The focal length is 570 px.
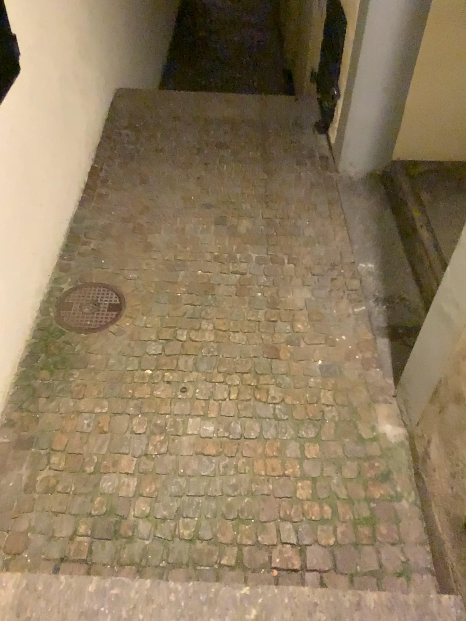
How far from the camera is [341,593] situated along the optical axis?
4.86ft

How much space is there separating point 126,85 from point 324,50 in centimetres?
155

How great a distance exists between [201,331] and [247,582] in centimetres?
104

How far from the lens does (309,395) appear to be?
2.09m

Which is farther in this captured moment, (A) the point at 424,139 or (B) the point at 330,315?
(A) the point at 424,139

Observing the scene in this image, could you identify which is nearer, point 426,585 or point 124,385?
point 426,585

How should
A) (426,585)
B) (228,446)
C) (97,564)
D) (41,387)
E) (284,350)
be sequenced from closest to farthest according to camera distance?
(426,585), (97,564), (228,446), (41,387), (284,350)

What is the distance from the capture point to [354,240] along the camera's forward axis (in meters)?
2.70

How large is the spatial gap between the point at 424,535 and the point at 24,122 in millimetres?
1943

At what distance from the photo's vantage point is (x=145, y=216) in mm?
2822

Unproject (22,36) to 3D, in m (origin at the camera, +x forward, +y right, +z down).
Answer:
(2.00, -0.75, -0.98)

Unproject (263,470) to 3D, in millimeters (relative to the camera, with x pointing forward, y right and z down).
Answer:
(1888, 101, 532)

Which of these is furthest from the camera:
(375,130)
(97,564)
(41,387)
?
(375,130)

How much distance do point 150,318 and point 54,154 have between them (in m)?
0.83

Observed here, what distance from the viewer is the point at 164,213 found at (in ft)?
9.33

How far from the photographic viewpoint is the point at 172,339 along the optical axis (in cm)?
228

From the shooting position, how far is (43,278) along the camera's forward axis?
2.37 metres

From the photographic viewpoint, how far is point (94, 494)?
182 centimetres

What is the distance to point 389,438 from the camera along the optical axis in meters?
1.96

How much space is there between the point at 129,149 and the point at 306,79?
47.6 inches

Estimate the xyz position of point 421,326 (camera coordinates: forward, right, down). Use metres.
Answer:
(1.79, 0.60, 0.05)

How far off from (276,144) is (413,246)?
1.13 m

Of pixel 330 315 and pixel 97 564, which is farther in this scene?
pixel 330 315
